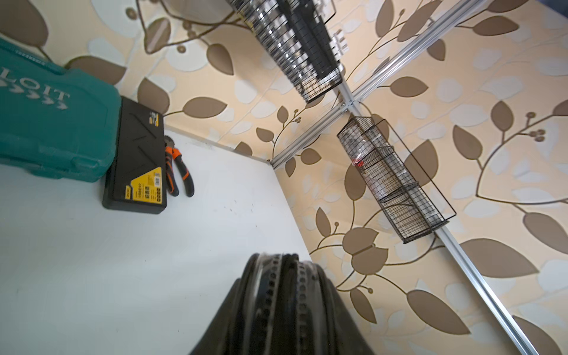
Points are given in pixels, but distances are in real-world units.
distance from pixel (227, 243) to pixel (417, 326) is roughly 61 cm
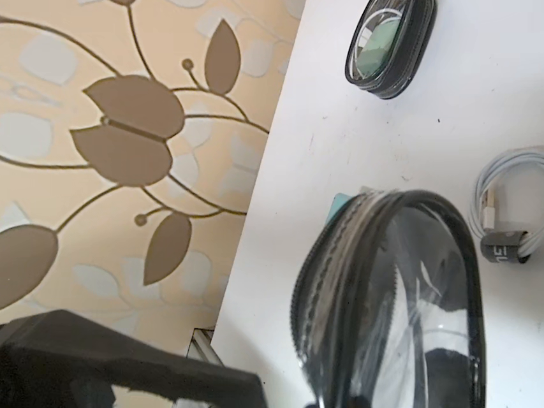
distance from pixel (55, 231) to pixel (29, 152) is roughly 11 cm
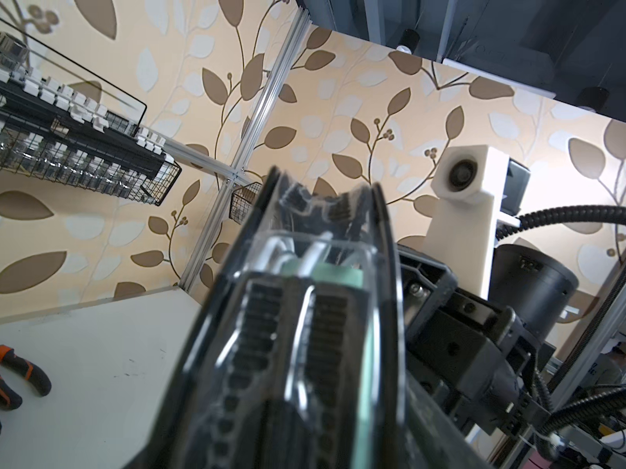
distance from pixel (99, 17) to pixel (20, 85) is roughly 24 cm
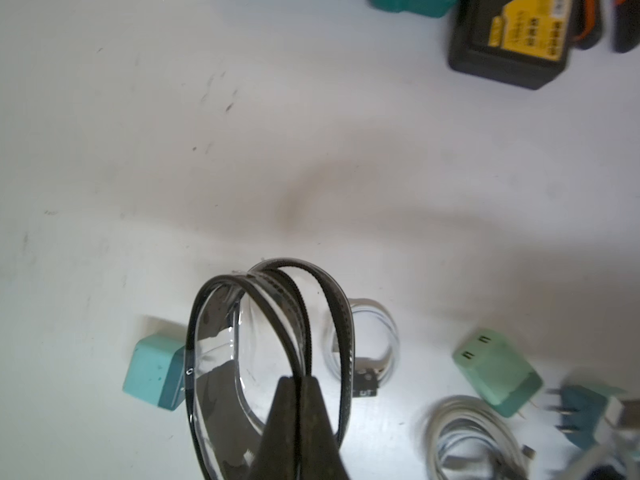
distance from pixel (39, 23) to pixel (142, 87) is roughly 12 cm
